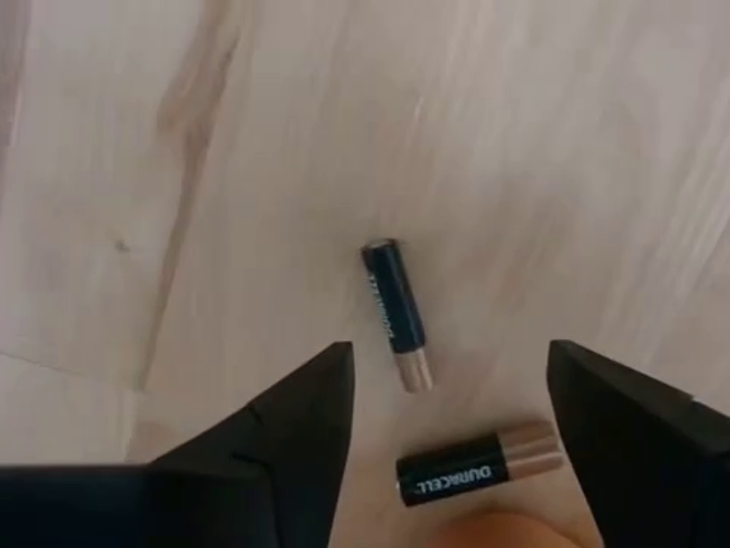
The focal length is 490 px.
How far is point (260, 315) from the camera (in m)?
0.138
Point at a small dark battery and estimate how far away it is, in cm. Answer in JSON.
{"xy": [379, 253], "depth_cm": 12.8}
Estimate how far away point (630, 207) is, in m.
0.134
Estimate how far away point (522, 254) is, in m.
0.136
